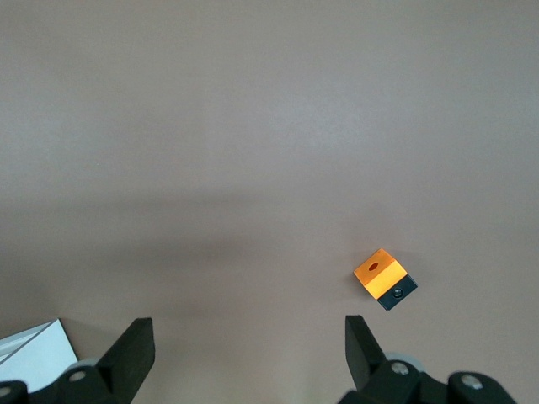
Input: Side offset from my fingertips to the block at (384,278)? Reply in plain English.
Output: The side-to-side move that centers the gripper on the block at (384,278) is 20.6 cm to the right.
Input: Report the distance the block at (384,278) lies ahead of the fingertips along the gripper's heading. Reply in plain English.
Output: The approach depth from the fingertips to the block at (384,278) is about 37.6 cm.
